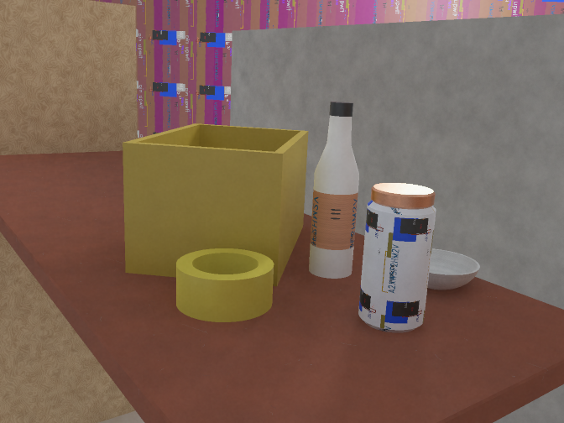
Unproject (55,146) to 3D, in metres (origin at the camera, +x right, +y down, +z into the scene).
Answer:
(-0.661, -0.190, 1.675)

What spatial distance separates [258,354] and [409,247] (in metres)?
0.185

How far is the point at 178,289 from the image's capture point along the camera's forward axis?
632 millimetres

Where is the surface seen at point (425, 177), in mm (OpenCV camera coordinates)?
(334, -79, 1300)

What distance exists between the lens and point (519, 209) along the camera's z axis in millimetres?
1108

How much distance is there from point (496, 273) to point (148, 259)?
29.99 inches

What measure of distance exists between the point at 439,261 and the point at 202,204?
0.341 meters

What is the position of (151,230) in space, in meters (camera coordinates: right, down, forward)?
(-0.166, 0.024, 0.724)

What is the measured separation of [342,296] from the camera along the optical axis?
2.272 feet

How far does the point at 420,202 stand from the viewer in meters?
0.564

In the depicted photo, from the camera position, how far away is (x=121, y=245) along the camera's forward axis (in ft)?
2.802

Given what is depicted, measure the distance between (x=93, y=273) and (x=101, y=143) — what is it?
3.597 ft

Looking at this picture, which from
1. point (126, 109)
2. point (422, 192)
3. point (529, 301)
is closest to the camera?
point (422, 192)

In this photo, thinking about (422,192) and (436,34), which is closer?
(422,192)

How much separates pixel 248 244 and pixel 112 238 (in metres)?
0.282

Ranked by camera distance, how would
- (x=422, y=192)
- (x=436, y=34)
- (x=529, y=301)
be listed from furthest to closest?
(x=436, y=34), (x=529, y=301), (x=422, y=192)

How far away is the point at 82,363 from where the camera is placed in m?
1.873

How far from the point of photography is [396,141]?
4.469 ft

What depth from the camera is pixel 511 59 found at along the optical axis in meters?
1.090

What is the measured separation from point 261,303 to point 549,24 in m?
0.788

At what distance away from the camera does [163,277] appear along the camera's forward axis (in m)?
0.732

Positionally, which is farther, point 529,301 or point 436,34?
point 436,34

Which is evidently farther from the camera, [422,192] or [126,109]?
[126,109]
